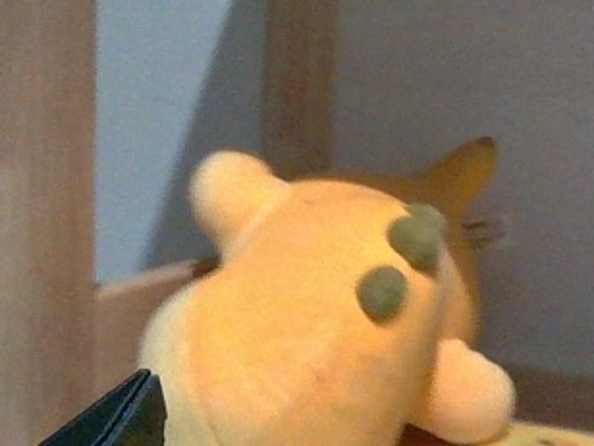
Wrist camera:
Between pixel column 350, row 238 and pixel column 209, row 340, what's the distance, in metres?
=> About 0.06 metres.
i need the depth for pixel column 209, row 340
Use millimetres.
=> Pixel column 209, row 340 sits about 271 millimetres away.
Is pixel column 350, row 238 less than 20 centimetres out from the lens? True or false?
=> False
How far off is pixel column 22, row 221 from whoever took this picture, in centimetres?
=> That's 31 centimetres.
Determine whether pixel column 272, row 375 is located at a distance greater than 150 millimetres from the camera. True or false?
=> True
